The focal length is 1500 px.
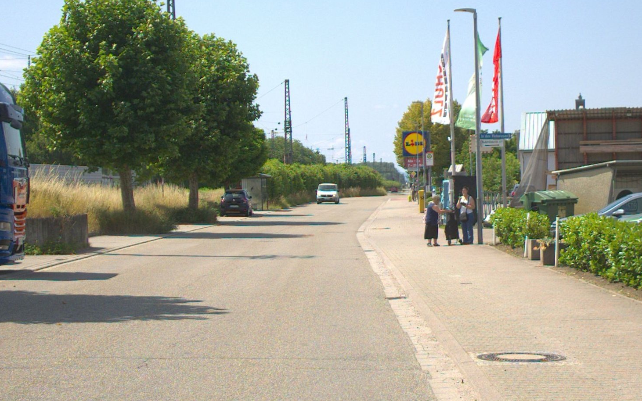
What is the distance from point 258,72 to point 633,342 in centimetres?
6063

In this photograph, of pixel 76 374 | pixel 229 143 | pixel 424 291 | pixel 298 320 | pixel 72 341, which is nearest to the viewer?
pixel 76 374

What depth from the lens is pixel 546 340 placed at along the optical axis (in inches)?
594

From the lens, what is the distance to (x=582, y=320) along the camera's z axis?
17.2 metres

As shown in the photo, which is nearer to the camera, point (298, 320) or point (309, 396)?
point (309, 396)

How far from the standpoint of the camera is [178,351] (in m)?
14.5

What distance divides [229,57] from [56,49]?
1781 centimetres

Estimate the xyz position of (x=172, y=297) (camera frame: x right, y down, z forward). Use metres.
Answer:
(-2.16, 1.41, 21.95)

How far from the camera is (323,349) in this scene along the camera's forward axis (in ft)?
48.0

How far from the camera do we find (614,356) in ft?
44.5

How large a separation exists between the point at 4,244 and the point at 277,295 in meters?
7.57

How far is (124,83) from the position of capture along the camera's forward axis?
53721 mm

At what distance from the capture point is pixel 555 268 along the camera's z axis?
28.6 m

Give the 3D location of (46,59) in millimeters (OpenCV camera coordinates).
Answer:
(-10343, -5308, 56864)

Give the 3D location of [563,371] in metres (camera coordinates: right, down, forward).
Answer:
(2.00, 1.40, 12.39)

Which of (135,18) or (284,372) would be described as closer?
(284,372)

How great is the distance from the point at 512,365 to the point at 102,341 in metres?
4.65

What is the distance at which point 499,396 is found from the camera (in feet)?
36.0

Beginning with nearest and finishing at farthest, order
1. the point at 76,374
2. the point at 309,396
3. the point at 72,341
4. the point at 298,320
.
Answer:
the point at 309,396 → the point at 76,374 → the point at 72,341 → the point at 298,320

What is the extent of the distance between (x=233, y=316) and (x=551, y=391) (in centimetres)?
779

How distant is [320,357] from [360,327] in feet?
10.5

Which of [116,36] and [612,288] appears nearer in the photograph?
[612,288]

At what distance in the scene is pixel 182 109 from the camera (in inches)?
2169
